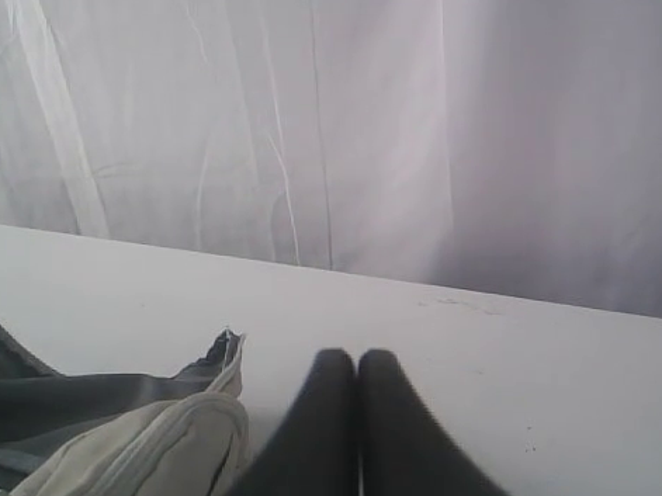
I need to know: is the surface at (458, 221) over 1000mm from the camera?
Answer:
No
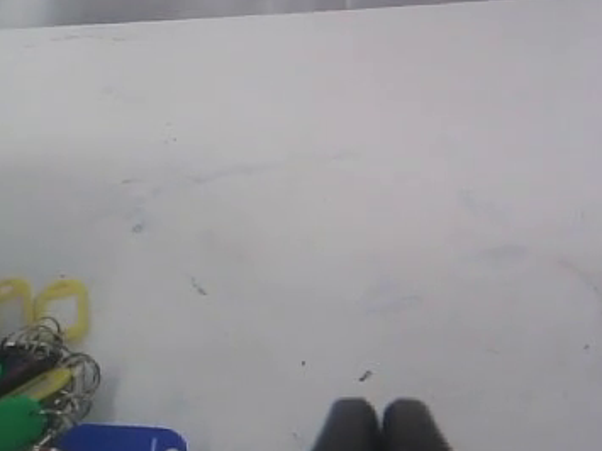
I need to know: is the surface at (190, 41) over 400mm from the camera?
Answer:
Yes
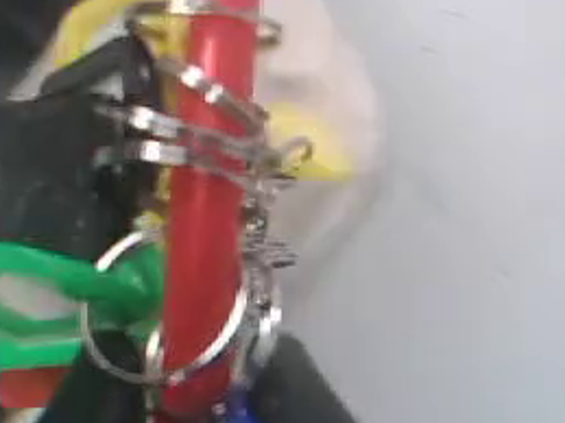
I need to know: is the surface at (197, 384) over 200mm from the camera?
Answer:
No
